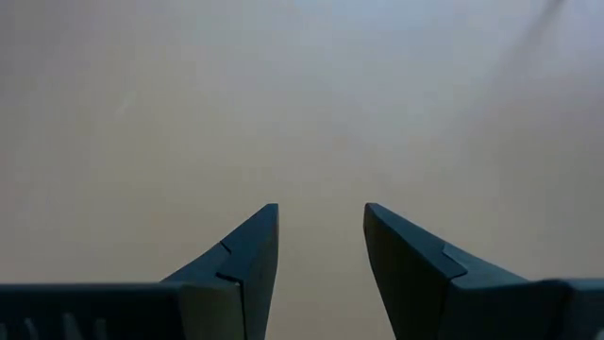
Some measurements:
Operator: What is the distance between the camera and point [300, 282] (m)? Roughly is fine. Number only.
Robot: 0.15
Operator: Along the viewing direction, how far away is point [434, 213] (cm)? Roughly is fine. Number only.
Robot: 17
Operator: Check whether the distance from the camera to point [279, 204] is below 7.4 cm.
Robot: no
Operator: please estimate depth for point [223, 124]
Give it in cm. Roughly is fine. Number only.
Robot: 20
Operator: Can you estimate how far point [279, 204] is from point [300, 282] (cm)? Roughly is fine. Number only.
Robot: 4
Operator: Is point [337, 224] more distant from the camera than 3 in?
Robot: yes
